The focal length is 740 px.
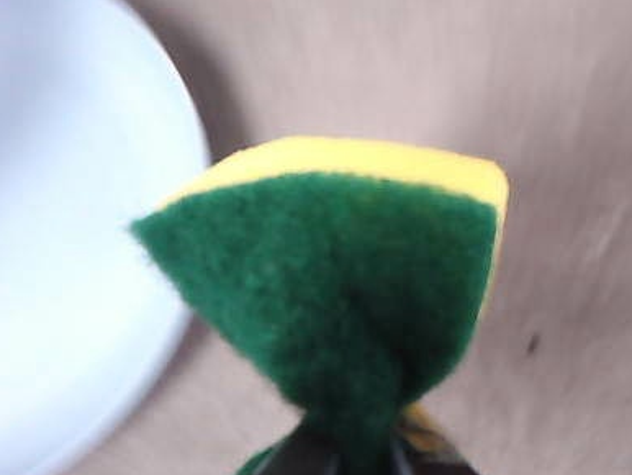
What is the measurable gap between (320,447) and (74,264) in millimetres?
182

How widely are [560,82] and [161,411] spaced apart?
183 mm

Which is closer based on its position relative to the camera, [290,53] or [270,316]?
[270,316]

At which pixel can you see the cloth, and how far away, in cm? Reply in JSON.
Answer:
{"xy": [343, 279], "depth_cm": 10.9}

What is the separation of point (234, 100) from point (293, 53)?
0.03 metres

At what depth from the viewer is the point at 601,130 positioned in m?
0.26

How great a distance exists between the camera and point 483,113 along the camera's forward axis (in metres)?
0.27

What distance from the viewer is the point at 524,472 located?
23.4cm

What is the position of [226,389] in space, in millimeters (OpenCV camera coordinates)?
(-31, 52, 254)

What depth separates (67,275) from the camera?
264mm

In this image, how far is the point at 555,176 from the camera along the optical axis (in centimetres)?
25.7

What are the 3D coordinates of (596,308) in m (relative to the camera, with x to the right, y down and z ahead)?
(0.095, 0.024, 0.245)

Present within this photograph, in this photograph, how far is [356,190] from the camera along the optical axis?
11.0 cm

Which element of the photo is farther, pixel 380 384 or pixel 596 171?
pixel 596 171

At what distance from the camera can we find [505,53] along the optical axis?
0.888 feet

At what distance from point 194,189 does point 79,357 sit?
0.16 meters

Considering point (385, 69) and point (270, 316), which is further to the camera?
point (385, 69)

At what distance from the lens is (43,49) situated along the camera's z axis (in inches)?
11.13
